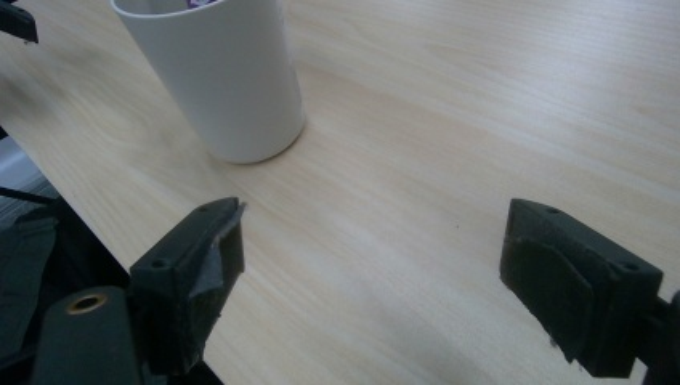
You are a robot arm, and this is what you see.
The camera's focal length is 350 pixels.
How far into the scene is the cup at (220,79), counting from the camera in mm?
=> 167 millimeters
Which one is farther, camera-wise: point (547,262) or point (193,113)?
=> point (193,113)
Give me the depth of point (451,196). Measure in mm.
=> 187 millimeters
